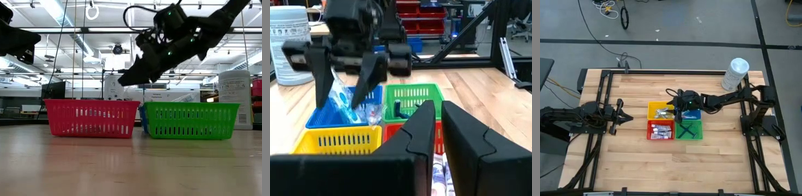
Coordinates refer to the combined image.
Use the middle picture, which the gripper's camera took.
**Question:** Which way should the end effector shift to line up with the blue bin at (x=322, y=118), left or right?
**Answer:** left

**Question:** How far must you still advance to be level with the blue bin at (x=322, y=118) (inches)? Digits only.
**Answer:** 9.2

